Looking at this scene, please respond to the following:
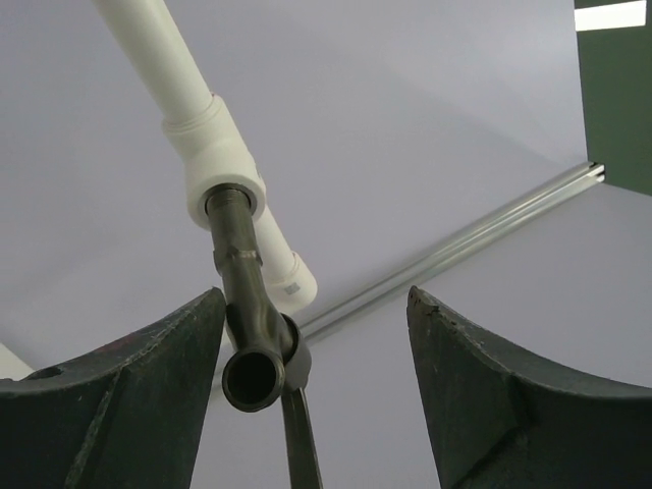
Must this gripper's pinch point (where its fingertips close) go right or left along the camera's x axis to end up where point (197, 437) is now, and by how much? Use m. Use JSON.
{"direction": "left", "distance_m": 0.035}

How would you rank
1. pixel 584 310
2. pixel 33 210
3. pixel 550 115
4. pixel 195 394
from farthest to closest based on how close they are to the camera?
pixel 550 115 → pixel 584 310 → pixel 33 210 → pixel 195 394

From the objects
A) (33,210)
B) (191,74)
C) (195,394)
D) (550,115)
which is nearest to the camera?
(195,394)

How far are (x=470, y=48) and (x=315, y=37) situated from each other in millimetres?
227

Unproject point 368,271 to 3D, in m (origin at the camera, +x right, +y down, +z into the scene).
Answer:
(0.071, 0.039, 0.666)

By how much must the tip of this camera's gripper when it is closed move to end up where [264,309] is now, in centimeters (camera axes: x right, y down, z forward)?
(-2.0, 0.4, 0.5)

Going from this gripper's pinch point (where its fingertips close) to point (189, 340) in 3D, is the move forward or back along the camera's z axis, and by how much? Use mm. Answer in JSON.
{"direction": "back", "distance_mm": 38}

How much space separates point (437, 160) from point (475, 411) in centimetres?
57.6

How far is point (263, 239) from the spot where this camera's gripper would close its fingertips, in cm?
12.5

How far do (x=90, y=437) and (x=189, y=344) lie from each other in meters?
0.048

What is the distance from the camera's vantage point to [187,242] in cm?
56.0

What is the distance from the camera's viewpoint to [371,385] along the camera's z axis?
555 mm

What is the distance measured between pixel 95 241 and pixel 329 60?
388 mm

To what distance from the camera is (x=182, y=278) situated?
0.580 meters

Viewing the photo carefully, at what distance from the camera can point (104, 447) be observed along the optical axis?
67 millimetres

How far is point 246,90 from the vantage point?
0.499 metres

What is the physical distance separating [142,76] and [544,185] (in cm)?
69.5

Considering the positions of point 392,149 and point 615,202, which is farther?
point 615,202

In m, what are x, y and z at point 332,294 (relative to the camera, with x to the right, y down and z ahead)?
(0.011, 0.078, 0.664)

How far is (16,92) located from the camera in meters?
0.433

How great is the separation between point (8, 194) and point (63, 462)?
539 millimetres

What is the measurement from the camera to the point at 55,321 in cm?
54.6

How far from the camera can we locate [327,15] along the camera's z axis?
0.491 metres

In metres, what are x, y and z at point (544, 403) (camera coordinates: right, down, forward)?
(0.034, 0.024, 0.061)

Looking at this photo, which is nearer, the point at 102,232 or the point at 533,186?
the point at 102,232

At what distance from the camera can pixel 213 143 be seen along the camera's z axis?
197 millimetres

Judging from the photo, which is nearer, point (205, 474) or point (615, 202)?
point (205, 474)
